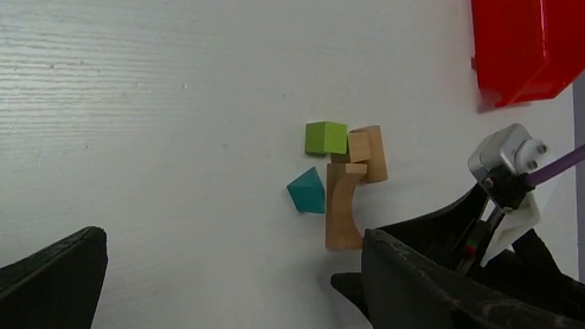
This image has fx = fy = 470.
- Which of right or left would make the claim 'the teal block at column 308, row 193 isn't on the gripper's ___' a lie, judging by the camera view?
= right
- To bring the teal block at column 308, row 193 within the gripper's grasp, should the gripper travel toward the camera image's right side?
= yes
